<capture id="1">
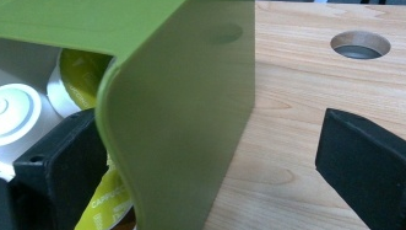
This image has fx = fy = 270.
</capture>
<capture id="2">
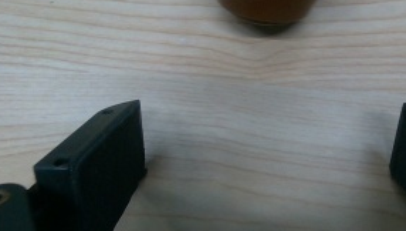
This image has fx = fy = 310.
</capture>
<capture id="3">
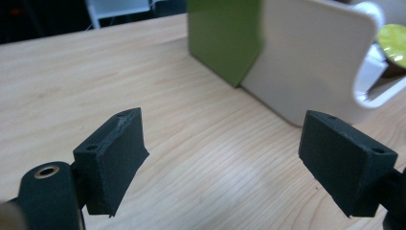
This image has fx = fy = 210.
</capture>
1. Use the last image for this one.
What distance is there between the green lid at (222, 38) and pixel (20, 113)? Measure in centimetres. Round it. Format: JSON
{"estimate_cm": 24}
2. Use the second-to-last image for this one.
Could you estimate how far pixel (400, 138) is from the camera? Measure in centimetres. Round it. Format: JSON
{"estimate_cm": 8}
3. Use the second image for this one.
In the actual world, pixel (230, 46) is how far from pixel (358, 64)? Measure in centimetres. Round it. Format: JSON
{"estimate_cm": 5}
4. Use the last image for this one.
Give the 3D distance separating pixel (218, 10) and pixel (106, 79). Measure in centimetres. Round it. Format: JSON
{"estimate_cm": 17}
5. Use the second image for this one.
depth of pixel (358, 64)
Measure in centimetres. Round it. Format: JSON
{"estimate_cm": 11}
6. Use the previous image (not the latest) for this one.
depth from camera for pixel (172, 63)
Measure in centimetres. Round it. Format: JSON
{"estimate_cm": 12}
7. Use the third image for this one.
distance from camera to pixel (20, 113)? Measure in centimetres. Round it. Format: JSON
{"estimate_cm": 23}
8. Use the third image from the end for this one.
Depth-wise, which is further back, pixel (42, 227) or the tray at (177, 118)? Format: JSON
{"estimate": "tray at (177, 118)"}
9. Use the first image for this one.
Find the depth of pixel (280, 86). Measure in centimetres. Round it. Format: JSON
{"estimate_cm": 24}
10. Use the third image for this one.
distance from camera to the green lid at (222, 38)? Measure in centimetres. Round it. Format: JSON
{"estimate_cm": 24}
